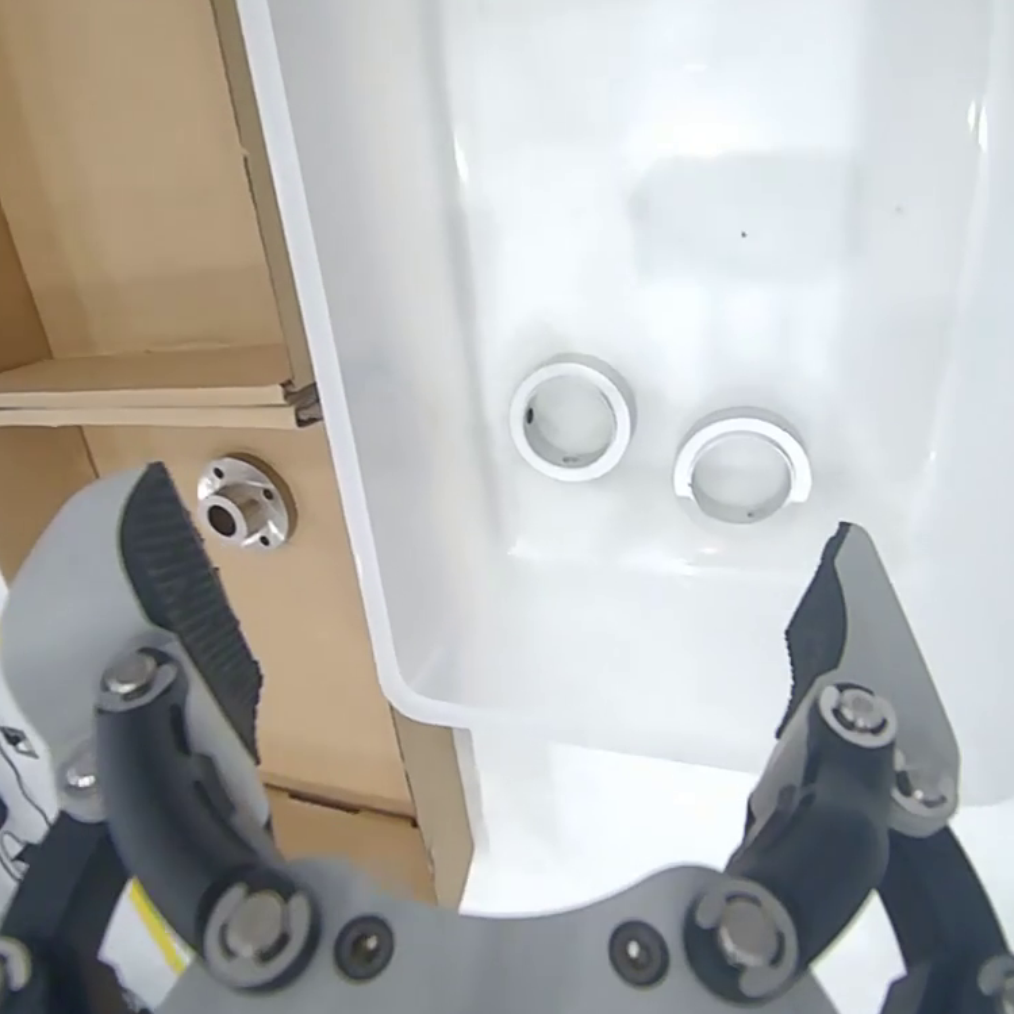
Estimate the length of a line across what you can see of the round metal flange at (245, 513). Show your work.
Physical span ≈ 4.6 cm
Endpoints: (245, 457), (245, 548)
Span in pixels = 548 − 457 = 91 px
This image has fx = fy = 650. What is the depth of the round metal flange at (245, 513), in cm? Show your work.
Depth = focal length × physical span ÷ span in pixels = 650 × 4.6 ÷ 91 = 32.9 cm
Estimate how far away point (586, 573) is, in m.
0.30
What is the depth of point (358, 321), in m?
0.19
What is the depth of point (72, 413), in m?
0.27
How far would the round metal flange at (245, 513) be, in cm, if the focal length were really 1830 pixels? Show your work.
Depth = focal length × physical span ÷ span in pixels = 1830 × 4.6 ÷ 91 = 92.5 cm
